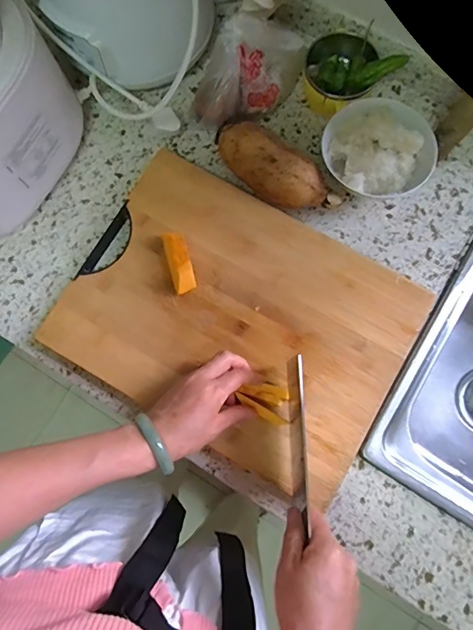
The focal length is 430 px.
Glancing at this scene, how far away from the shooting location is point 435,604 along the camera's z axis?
18.93 inches

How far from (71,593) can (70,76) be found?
0.639 meters

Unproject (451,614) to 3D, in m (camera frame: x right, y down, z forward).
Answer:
(0.242, 0.337, 0.479)

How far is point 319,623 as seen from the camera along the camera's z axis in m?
0.331

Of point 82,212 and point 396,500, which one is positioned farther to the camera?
point 82,212

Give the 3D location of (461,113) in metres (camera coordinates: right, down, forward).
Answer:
(0.256, -0.230, 0.486)

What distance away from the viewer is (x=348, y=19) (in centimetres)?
56.8

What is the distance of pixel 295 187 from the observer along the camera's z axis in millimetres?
516

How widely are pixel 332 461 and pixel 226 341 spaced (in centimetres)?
18.2

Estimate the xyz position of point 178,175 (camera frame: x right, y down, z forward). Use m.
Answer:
(-0.076, -0.182, 0.553)

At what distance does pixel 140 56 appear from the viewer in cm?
52.7

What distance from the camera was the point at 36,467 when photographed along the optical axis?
35.9 centimetres

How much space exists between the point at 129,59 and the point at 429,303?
0.477 metres

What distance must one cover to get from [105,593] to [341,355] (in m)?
0.334

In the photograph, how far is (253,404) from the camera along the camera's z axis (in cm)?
49.3

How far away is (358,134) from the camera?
0.526m

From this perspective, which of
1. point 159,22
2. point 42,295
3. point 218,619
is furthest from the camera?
point 42,295

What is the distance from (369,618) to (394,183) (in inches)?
48.24

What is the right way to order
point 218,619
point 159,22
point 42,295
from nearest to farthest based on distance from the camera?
point 218,619 → point 159,22 → point 42,295

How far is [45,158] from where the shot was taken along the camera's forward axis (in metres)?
0.516

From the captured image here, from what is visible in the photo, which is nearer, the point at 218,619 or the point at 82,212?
the point at 218,619

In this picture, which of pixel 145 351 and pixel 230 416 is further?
pixel 145 351

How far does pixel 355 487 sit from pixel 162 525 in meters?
0.227
